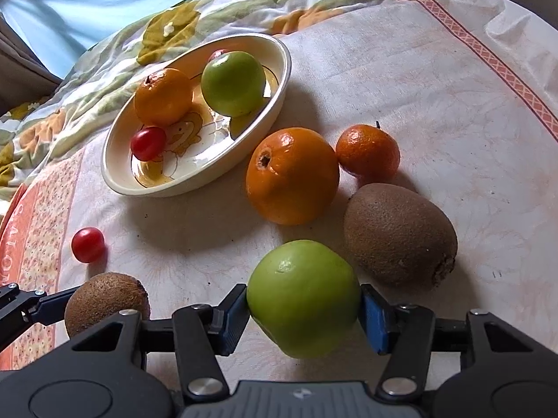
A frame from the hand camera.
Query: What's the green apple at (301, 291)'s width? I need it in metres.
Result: 0.044m
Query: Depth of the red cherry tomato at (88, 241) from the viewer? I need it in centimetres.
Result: 24.8cm
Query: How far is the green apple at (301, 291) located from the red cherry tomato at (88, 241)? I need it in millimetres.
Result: 230mm
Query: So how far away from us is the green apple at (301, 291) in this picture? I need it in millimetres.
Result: 115mm
